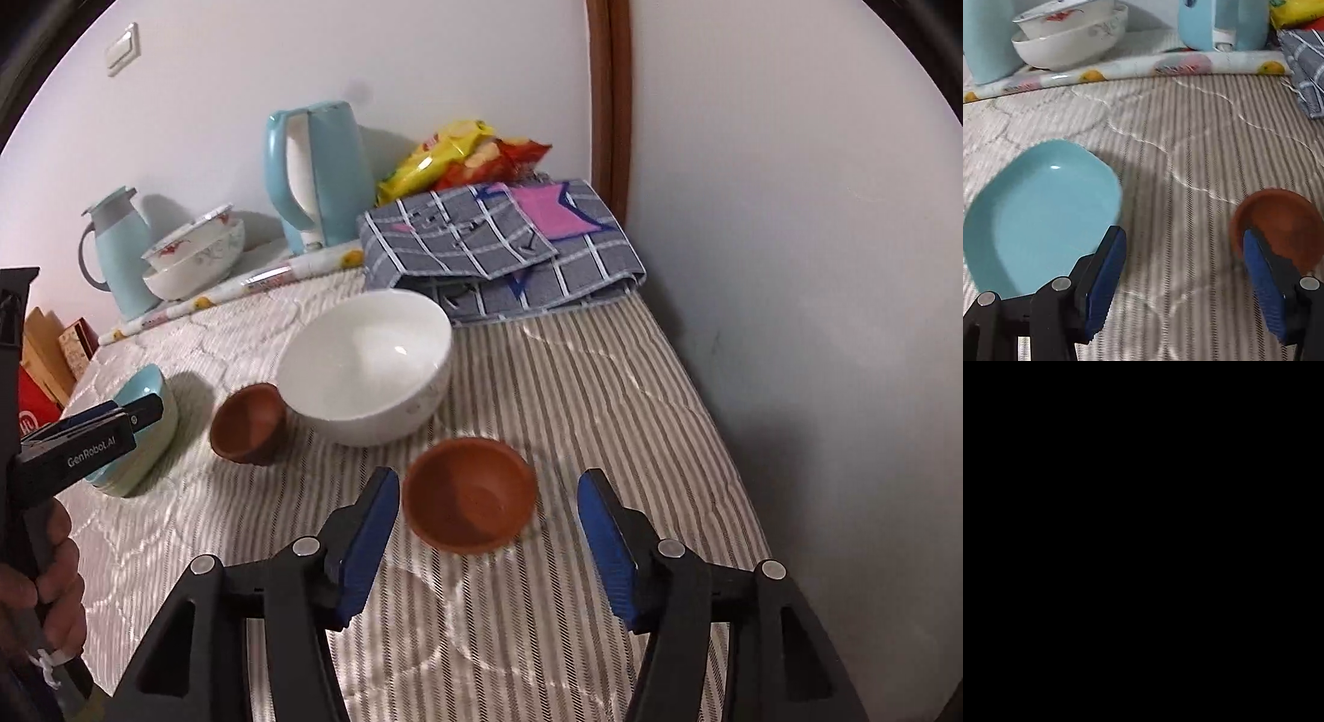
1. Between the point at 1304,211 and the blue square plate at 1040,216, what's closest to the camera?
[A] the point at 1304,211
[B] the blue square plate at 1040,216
[A] the point at 1304,211
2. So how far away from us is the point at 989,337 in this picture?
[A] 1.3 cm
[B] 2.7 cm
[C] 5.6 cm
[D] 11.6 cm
[C] 5.6 cm
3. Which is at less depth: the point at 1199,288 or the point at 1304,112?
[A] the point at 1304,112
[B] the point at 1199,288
[B] the point at 1199,288
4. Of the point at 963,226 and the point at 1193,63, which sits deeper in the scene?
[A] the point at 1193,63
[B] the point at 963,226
[A] the point at 1193,63
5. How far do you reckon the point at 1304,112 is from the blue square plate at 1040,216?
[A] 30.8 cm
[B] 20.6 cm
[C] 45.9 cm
[A] 30.8 cm
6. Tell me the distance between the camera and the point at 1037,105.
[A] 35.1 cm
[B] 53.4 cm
[A] 35.1 cm
